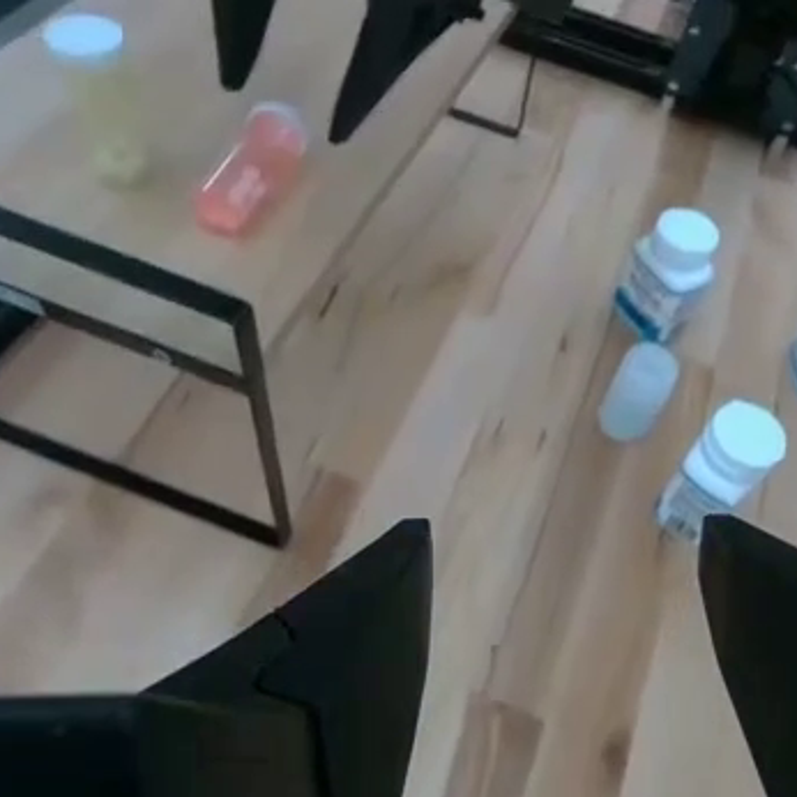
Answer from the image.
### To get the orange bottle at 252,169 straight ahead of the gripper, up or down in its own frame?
up

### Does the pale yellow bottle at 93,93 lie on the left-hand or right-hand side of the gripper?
left

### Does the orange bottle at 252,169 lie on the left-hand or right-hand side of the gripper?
left

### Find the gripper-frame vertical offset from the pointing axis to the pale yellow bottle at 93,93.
0.08 m up

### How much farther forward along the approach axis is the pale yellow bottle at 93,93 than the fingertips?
roughly 0.21 m

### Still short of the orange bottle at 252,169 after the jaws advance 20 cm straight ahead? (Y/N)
Y

